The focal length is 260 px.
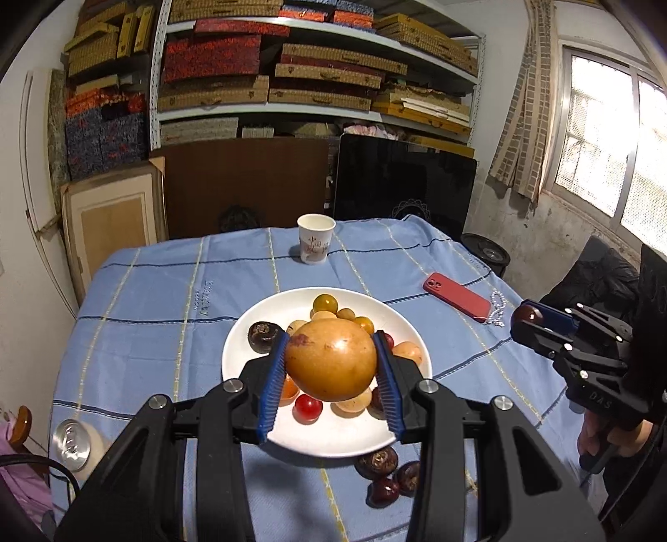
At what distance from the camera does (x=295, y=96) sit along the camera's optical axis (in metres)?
1.01

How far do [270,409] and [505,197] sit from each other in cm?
182.0

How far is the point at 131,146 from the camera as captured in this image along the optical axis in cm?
88.2

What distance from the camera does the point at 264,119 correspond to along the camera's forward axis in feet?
3.63

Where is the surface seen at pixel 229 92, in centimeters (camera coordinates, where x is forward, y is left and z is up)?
(88.8, 45.4, 83.0)

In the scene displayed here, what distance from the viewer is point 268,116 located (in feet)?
3.62

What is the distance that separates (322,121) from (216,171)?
0.62 m

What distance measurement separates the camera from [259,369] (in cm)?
8.6

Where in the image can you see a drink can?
[77, 444]

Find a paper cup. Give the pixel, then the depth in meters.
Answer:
(316, 244), 0.483 meters

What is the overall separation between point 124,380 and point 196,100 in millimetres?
1167

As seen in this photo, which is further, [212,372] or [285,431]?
[212,372]

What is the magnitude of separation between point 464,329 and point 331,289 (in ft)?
0.82

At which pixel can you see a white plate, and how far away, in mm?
(238, 354), 292 mm

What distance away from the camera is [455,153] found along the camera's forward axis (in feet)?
4.41

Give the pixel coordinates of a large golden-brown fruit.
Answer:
(332, 363)

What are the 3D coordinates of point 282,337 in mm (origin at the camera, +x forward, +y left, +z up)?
(109, 21, -27)

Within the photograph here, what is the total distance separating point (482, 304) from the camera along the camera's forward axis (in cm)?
45.4

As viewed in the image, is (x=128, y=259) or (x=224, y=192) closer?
(x=128, y=259)

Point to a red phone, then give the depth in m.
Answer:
(457, 297), 0.466 m

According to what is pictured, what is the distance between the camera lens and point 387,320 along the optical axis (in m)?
0.37

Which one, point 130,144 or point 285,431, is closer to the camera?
point 285,431
